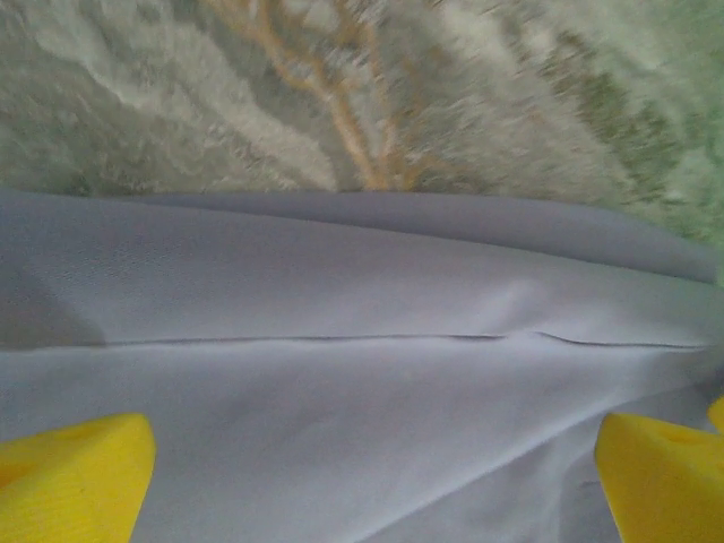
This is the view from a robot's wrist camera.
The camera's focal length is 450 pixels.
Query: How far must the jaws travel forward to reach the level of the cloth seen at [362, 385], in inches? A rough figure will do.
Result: 2
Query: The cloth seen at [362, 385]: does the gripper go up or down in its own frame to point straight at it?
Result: down
